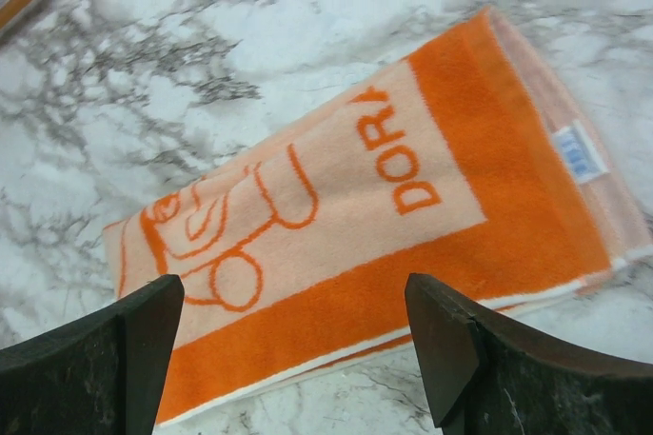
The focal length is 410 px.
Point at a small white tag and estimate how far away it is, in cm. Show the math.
Position in the image: (583, 161)
Opposite edges: (564, 127), (593, 178)
Size in pixels = sqrt((593 - 564)^2 + (178 - 127)^2) = 59 px
Physical size ≈ 3.3 cm
Distance from the camera = focal length * physical size / size in pixels = 410 * 3.3 / 59 = 22.9 cm
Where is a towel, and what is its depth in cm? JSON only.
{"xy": [443, 176], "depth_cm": 25.5}
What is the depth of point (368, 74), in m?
0.31
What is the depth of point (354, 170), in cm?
27.2
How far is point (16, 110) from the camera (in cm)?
46.7
